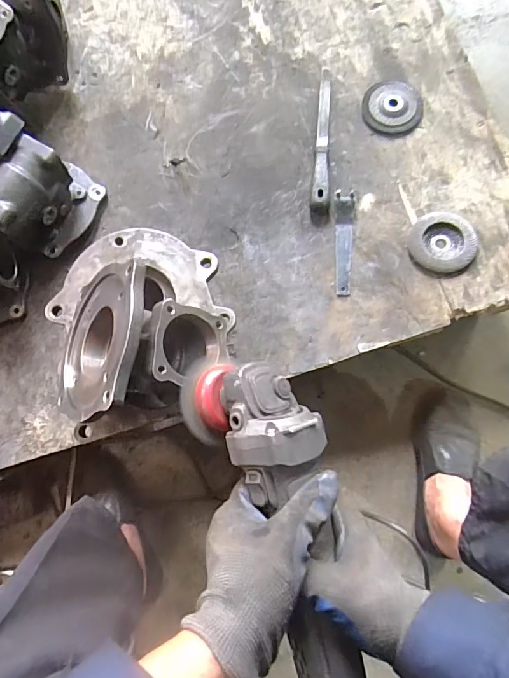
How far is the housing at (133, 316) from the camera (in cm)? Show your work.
Edges: (59, 390), (236, 317)
Real span across the line of sight ≈ 19.3 cm
Apparent span = sqrt((236 - 59)^2 + (390 - 317)^2) = 191 px
Focal length ≈ 440 px
Distance from the camera = focal length * real span / apparent span = 440 * 19.3 / 191 = 44.5 cm
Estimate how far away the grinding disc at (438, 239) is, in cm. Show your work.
Edges: (407, 243), (479, 243)
Real span across the line of sight ≈ 10.6 cm
Apparent span = 479 - 407 = 72 px
Distance from the camera = focal length * real span / apparent span = 440 * 10.6 / 72 = 64.8 cm
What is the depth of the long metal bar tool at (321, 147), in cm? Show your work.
Edges: (321, 71), (319, 225)
Real span across the line of sight ≈ 24.5 cm
Apparent span = sqrt((321 - 319)^2 + (225 - 71)^2) = 154 px
Distance from the camera = focal length * real span / apparent span = 440 * 24.5 / 154 = 70.0 cm
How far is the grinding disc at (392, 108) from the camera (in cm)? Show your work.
Edges: (361, 108), (423, 108)
Real span across the line of sight ≈ 10.0 cm
Apparent span = 423 - 361 = 62 px
Distance from the camera = focal length * real span / apparent span = 440 * 10.0 / 62 = 71.0 cm
